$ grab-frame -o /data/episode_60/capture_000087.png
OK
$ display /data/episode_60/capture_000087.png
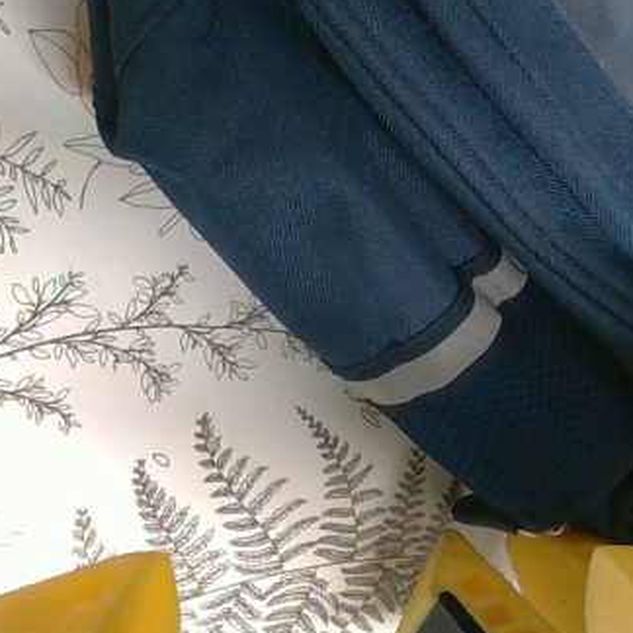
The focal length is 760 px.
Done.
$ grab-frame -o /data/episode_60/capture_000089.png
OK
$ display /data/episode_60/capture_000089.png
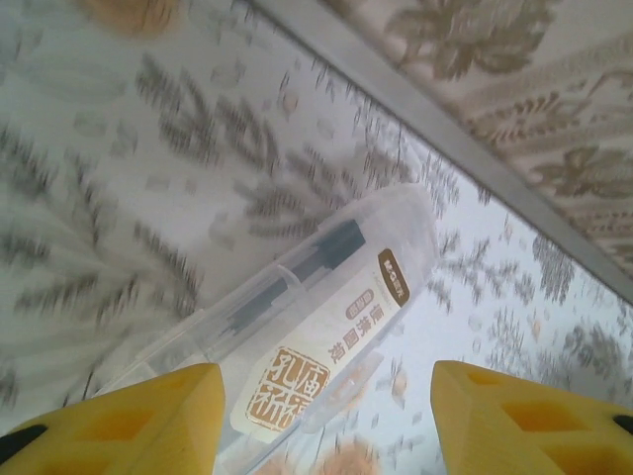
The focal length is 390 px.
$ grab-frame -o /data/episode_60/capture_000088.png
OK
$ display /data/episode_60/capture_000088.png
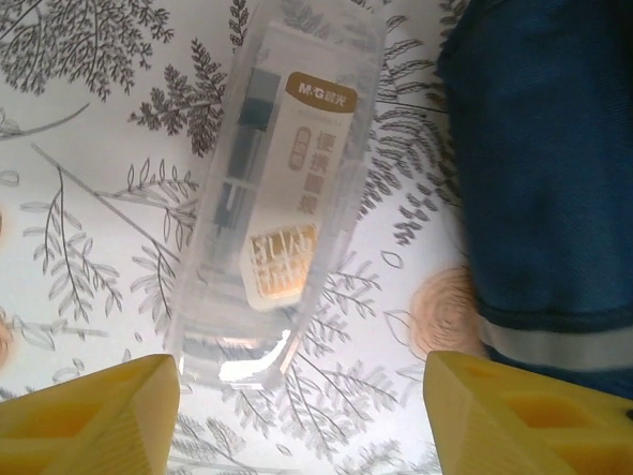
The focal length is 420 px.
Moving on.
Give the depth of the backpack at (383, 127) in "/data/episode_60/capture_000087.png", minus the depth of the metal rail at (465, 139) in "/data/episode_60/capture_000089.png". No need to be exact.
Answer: -5 centimetres
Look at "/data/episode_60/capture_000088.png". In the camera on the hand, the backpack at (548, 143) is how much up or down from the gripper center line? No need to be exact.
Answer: up: 4 centimetres
